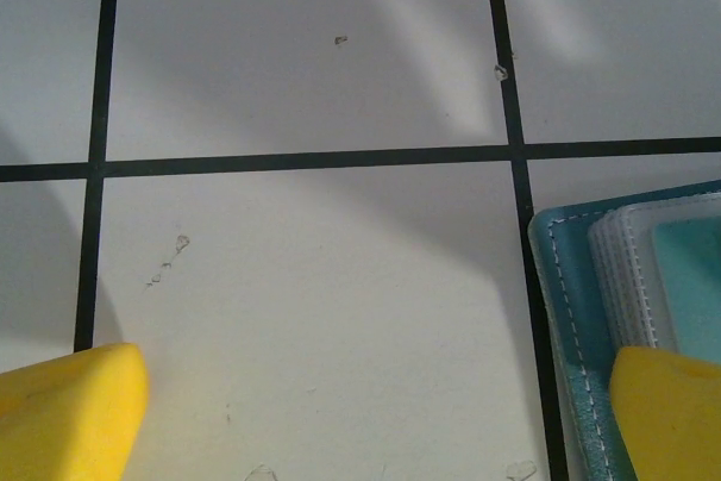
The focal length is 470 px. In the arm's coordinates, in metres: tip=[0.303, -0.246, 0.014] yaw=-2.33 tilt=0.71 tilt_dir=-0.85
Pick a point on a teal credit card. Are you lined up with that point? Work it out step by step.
Teal credit card: at (704, 255)
Spot straight below the gripper: (375, 365)
Offset right in the image ≈ 0.069 m
Offset up in the image ≈ 0.023 m
Image right, in the arm's axes = (cos(yaw), sin(yaw)) = (cos(-2.33), sin(-2.33)) = (-0.688, -0.725)
Image up, in the arm's axes = (-sin(yaw), cos(yaw)) = (0.725, -0.688)
Move = offset right × image right + offset up × image up = 0.069 × (-0.688, -0.725) + 0.023 × (0.725, -0.688) = (-0.031, -0.066) m
New position = tip + move = (0.303, -0.246) + (-0.031, -0.066) = (0.272, -0.312) m
Length of the move = √((-0.031)² + (-0.066)²) = 0.073 m
Lined up (within 0.02 m)? 0.073 ≥ 0.02, so no
